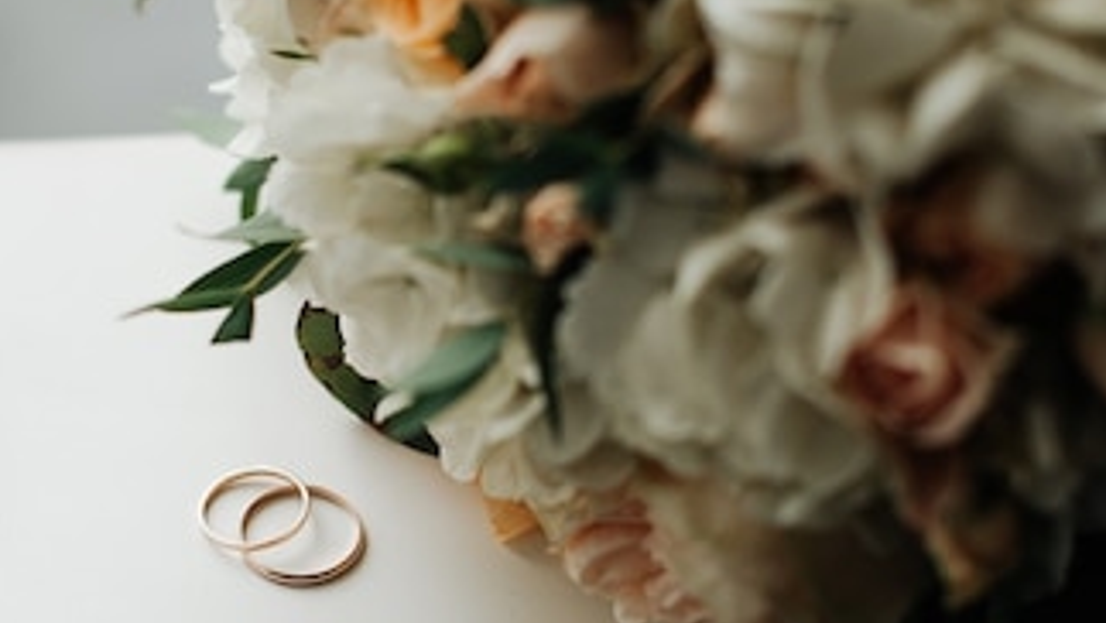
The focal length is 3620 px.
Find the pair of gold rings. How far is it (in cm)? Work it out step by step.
Location: (289, 525)
Edges: (203, 498), (361, 552)
Size in the image = √((361 − 203)² + (552 − 498)²) = 167 px
Actual size ≈ 3.1 cm
Distance from the camera = focal length × actual size / size in the image = 3620 × 3.1 / 167 = 67.2 cm
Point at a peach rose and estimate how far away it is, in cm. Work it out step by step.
Location: (741, 573)
Edges: (563, 539), (905, 611)
Size in the image = √((905 − 563)² + (611 − 539)²) = 349 px
Actual size ≈ 5.5 cm
Distance from the camera = focal length × actual size / size in the image = 3620 × 5.5 / 349 = 57.0 cm
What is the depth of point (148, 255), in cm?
74.1
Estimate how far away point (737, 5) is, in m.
0.516
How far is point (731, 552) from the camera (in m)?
0.564
